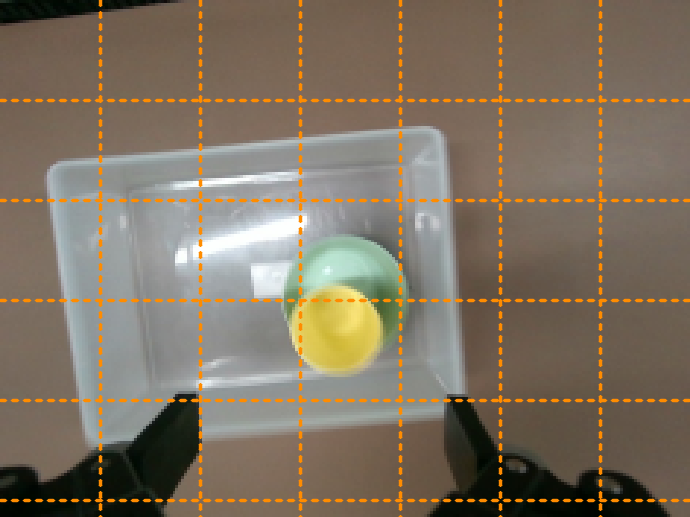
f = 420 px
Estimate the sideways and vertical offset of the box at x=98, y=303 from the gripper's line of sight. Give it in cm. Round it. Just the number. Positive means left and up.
(21, 1)
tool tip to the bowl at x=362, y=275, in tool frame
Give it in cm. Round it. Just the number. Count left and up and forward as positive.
(-2, 3, 26)
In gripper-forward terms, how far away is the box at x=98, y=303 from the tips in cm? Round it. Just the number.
21
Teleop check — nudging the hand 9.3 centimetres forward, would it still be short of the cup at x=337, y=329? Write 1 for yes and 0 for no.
1
